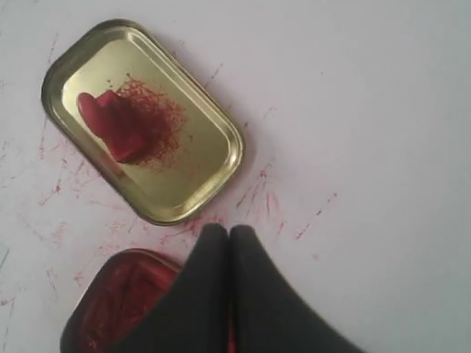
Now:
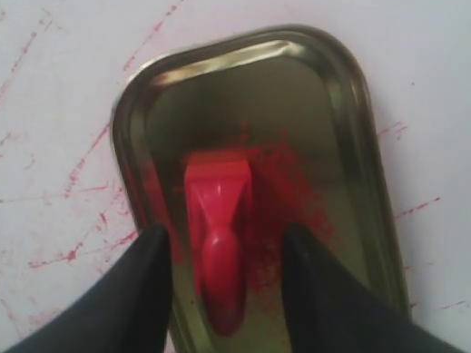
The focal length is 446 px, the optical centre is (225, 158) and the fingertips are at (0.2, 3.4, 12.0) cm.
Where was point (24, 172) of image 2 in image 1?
[18, 157]
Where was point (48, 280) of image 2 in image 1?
[52, 208]
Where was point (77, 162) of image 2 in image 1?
[40, 140]
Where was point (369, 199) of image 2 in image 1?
[185, 80]
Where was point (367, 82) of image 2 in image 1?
[149, 29]
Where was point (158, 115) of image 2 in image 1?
[65, 95]
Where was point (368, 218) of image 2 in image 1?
[191, 89]
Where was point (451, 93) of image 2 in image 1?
[196, 16]
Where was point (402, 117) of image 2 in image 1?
[180, 37]
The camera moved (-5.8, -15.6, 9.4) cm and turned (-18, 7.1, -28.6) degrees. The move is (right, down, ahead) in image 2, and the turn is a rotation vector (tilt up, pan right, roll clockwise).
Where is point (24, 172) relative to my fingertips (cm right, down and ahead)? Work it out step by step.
Same point in image 1: (18, 157)
Lens distortion: small
Without the rotation = (18, 157) rotated by (18, -7.1, 28.6) degrees = (-7, -122)
Shift in y = -122 - 172 = -294 px
Pixels from centre = -122 - 158 = -280 px
Depth = (focal length * move down - pixels from centre * move ahead) / shift = (446 * (-15.6) - (-280) * 9.4) / (-294) = (-6957.6 - (-2632)) / (-294) = -4325.6 / (-294) = 14.7 cm
Right of the camera = (x - centre x) * depth / focal length = (24 - 225) * 14.7 / 446 = -6.6 cm
Down from the camera = (y - centre y) * depth / focal length = (172 - 158) * 14.7 / 446 = 0.5 cm
From the fingertips = (right, down, depth) - fingertips = (-6.6, 0.5, 14.7) - (0.2, 3.4, 12.0) = (-6.8, -2.9, 2.7) cm
Would closing now pinch that exact spot? no
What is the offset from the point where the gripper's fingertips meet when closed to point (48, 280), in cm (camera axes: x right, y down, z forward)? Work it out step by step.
Same point in image 1: (52, 208)
Lens distortion: small
Without the rotation = (52, 208) rotated by (18, -7.1, 28.6) degrees = (10, -44)
Shift in y = -44 - 280 = -324 px
Pixels from centre = -44 - 158 = -202 px
Depth = (focal length * move down - pixels from centre * move ahead) / shift = (446 * (-15.6) - (-202) * 9.4) / (-324) = (-6957.6 - (-1898.8)) / (-324) = -5058.8 / (-324) = 15.6 cm
Right of the camera = (x - centre x) * depth / focal length = (48 - 225) * 15.6 / 446 = -6.2 cm
Down from the camera = (y - centre y) * depth / focal length = (280 - 158) * 15.6 / 446 = 4.3 cm
From the fingertips = (right, down, depth) - fingertips = (-6.2, 4.3, 15.6) - (0.2, 3.4, 12.0) = (-6.4, 0.9, 3.6) cm
Would closing now pinch that exact spot? no
